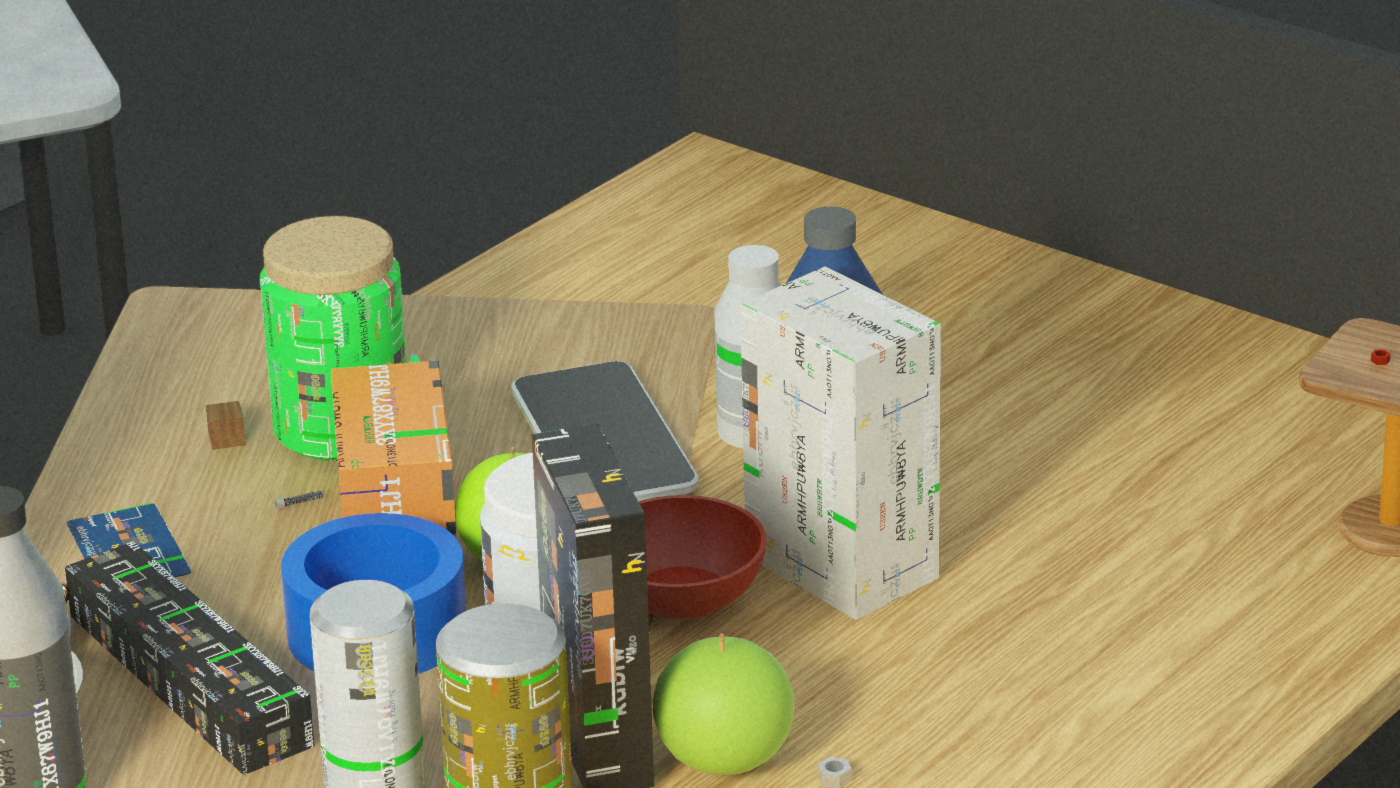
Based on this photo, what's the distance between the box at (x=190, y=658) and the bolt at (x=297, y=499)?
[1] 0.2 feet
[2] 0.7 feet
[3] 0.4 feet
2
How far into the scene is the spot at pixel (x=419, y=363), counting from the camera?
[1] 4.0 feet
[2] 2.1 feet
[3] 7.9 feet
3
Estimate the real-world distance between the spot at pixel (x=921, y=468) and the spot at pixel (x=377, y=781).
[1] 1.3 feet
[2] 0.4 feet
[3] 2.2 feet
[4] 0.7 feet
1
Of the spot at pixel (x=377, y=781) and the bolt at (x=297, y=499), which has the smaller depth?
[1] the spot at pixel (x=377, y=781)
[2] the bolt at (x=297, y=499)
1
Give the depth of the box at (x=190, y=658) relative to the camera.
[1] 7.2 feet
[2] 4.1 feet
1
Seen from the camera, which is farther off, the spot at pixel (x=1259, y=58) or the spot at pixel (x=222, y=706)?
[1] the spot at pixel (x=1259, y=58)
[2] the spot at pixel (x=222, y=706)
1
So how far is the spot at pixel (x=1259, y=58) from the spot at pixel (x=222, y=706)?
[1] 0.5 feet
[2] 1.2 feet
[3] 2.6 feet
3
